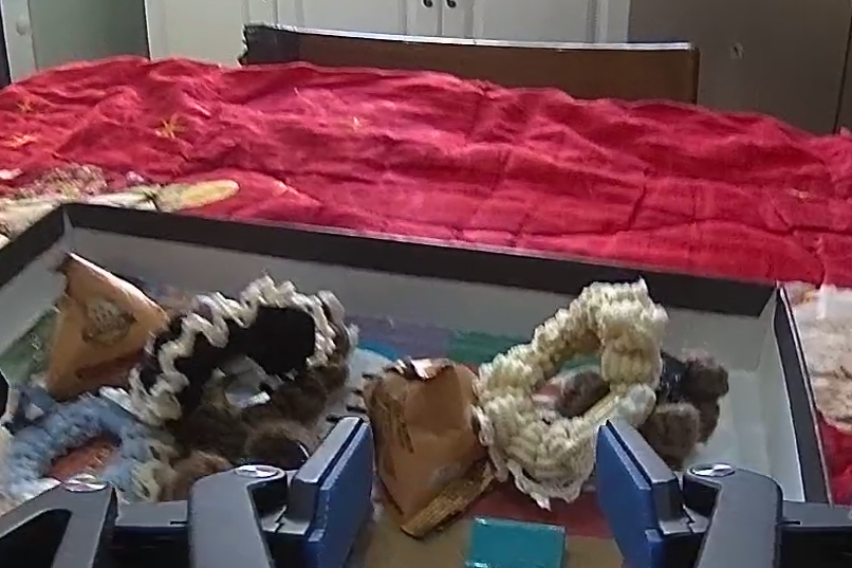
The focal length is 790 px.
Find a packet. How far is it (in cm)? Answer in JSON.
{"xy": [426, 435], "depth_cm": 22.3}
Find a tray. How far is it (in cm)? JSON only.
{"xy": [793, 404], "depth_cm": 23.9}
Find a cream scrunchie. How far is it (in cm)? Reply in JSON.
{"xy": [588, 390], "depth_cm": 23.2}
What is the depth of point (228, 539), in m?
0.076
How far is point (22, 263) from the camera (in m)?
0.309
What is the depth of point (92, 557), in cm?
6.8
